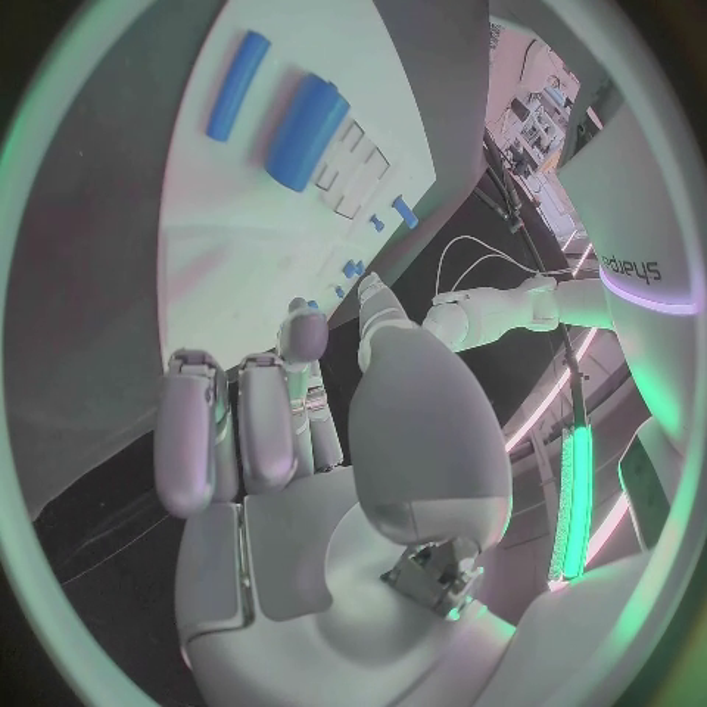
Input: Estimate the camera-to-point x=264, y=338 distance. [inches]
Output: 13.1
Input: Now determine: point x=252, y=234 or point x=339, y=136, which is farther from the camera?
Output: point x=252, y=234
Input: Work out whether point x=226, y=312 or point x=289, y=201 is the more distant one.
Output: point x=226, y=312
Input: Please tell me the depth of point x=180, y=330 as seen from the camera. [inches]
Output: 6.5
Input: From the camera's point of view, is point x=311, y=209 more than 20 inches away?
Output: nope
